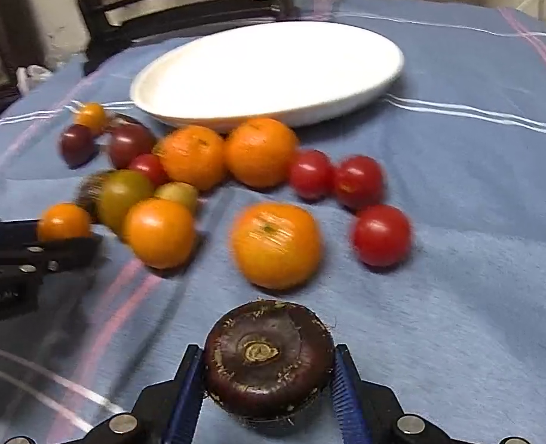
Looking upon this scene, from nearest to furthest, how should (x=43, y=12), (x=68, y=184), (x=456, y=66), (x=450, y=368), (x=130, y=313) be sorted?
(x=450, y=368) → (x=130, y=313) → (x=68, y=184) → (x=456, y=66) → (x=43, y=12)

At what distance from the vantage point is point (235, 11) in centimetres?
50.3

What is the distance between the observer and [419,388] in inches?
5.07

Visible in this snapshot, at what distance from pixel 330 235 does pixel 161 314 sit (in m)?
0.098

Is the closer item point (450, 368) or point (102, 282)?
point (450, 368)

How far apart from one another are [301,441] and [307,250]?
0.271 ft

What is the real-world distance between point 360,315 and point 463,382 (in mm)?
56

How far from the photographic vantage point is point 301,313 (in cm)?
11.5

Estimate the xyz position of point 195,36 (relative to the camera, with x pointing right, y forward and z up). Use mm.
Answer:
(-127, 554, 314)

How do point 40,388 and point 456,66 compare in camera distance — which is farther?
point 456,66

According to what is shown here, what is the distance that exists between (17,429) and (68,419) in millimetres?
37

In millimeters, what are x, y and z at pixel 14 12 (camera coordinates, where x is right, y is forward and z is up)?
(-1126, 1129, 973)

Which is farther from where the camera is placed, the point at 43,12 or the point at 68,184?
the point at 43,12

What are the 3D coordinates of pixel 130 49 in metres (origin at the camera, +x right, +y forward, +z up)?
(-0.255, 0.582, 0.320)

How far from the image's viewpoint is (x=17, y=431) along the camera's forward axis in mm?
130

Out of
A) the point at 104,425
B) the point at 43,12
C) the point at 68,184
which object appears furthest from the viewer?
the point at 43,12

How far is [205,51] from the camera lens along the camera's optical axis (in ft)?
1.333

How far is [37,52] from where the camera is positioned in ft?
4.396

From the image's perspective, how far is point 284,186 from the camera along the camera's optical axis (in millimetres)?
233

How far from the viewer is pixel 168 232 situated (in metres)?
0.182

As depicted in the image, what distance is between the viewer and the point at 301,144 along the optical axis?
26.4 centimetres

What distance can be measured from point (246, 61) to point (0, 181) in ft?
1.002

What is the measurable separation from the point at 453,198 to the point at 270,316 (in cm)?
15.0
